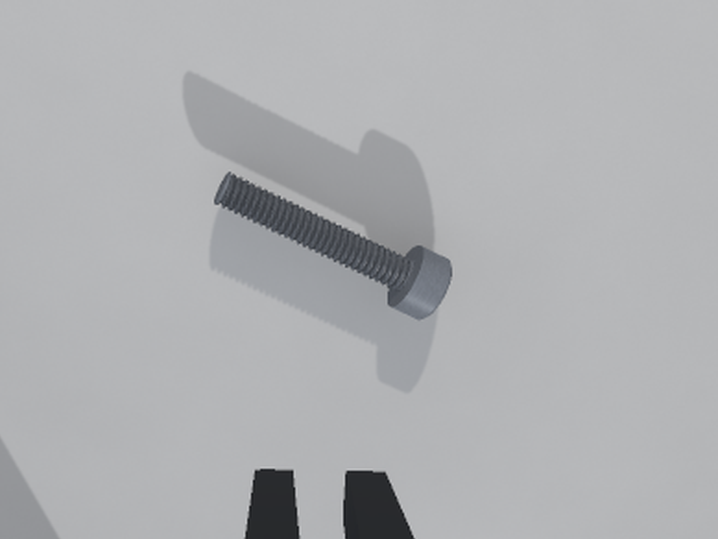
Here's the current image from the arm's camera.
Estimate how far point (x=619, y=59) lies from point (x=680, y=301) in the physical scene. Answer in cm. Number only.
6.0
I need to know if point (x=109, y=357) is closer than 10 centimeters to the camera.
No
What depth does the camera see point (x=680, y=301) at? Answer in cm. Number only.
25.0
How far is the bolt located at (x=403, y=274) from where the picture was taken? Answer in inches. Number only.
9.0
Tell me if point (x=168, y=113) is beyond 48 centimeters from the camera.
No
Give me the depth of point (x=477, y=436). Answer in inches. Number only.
10.2
